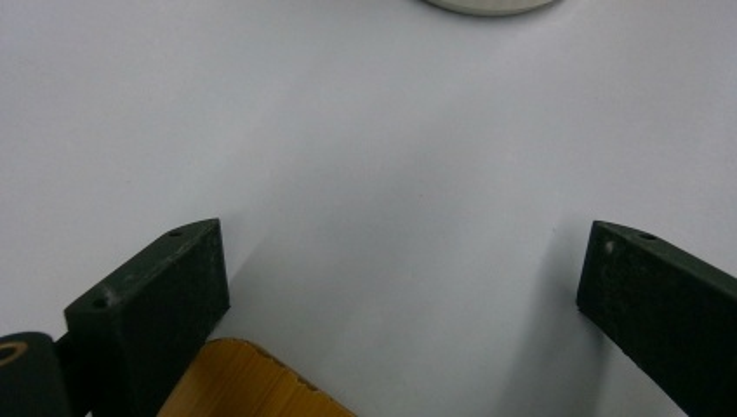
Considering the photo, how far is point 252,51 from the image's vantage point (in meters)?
0.13

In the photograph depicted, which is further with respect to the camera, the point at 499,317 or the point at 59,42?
the point at 59,42

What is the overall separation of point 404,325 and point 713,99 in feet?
0.41

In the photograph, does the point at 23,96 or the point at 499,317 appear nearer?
the point at 499,317

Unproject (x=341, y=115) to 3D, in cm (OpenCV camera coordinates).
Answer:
(-0.9, -2.9, 11.9)

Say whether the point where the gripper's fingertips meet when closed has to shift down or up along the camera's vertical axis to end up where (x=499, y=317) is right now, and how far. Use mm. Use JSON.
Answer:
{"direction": "down", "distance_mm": 20}

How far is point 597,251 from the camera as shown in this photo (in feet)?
0.27

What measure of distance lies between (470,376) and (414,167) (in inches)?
2.27

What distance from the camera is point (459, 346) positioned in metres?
0.09

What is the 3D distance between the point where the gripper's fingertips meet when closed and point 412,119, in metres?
0.04

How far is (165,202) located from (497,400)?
10.2 cm

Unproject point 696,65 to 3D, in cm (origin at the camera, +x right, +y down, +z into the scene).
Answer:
(11.1, -4.9, 12.8)

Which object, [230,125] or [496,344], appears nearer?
[496,344]

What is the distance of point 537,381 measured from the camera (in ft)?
0.29

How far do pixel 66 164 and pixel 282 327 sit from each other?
0.08 meters

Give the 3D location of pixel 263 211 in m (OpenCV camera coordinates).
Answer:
(-0.030, 0.001, 0.107)

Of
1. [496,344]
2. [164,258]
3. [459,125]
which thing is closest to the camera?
[164,258]

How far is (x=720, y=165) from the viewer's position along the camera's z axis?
0.11 m

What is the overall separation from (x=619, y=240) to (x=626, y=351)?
0.02 meters

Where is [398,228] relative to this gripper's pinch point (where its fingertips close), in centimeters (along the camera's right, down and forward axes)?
(-0.1, -0.2, -0.9)

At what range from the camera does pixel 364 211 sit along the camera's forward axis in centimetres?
10.7

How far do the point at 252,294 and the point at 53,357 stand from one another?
5.0 centimetres

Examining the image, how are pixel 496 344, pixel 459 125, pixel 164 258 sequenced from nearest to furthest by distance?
pixel 164 258 < pixel 496 344 < pixel 459 125

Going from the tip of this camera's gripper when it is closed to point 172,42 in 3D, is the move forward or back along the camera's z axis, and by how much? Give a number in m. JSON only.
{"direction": "forward", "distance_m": 0.019}

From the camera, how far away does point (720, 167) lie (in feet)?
0.37

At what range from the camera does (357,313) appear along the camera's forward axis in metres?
0.10

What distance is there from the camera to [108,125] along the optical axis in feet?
0.39
